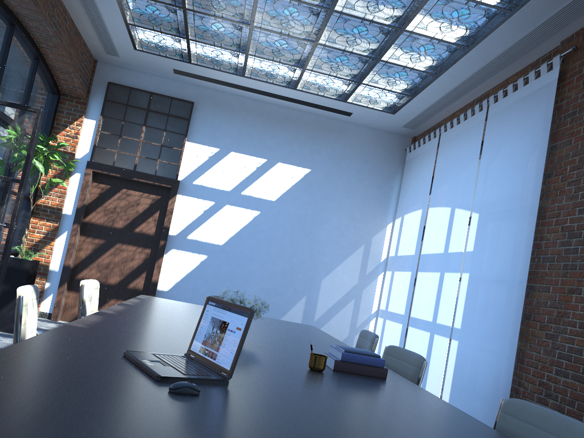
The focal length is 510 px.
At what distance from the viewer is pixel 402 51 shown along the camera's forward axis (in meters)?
5.72

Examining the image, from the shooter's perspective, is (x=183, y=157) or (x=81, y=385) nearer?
(x=81, y=385)

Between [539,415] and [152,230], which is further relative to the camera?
[152,230]

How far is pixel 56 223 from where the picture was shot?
7.54 metres

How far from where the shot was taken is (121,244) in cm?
778

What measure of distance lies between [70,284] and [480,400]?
5.92 m

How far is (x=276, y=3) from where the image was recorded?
5.23 m

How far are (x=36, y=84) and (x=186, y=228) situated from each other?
2865 mm

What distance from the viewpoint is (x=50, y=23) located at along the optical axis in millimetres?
5860

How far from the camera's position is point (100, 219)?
7751mm

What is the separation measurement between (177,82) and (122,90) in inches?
33.2

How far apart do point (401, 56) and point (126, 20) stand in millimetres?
3401

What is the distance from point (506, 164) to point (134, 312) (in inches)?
158

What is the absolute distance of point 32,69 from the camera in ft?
22.0

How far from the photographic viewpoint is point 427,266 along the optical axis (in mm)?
6719

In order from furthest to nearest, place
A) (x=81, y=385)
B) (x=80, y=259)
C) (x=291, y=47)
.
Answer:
(x=80, y=259) > (x=291, y=47) > (x=81, y=385)

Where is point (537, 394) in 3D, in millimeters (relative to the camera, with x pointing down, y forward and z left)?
(1301, 4222, -2051)

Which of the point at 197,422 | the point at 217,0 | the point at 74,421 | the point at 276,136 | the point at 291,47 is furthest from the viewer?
the point at 276,136

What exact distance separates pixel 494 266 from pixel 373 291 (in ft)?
10.9

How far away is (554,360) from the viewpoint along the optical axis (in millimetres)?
4110

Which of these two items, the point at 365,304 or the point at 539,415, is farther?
the point at 365,304

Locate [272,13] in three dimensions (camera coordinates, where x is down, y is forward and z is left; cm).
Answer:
(-243, 546, 21)

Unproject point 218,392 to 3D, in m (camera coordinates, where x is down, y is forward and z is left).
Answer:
(0.51, 1.68, 0.24)
